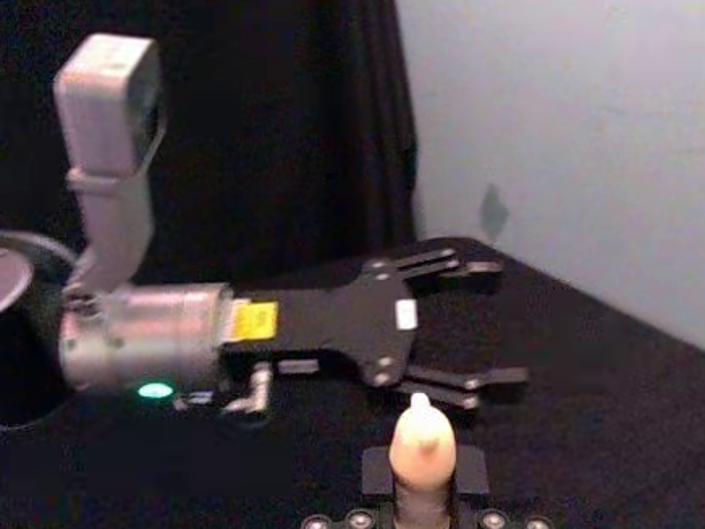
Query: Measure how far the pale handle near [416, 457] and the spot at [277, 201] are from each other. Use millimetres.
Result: About 821 millimeters.
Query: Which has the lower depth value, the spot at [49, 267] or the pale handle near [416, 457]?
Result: The pale handle near [416, 457].
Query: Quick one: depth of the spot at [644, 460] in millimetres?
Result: About 386 millimeters.
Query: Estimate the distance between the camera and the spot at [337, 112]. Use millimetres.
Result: About 941 millimeters.
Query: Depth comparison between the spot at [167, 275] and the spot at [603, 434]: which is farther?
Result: The spot at [167, 275].
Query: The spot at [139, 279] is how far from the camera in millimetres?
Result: About 898 millimeters.
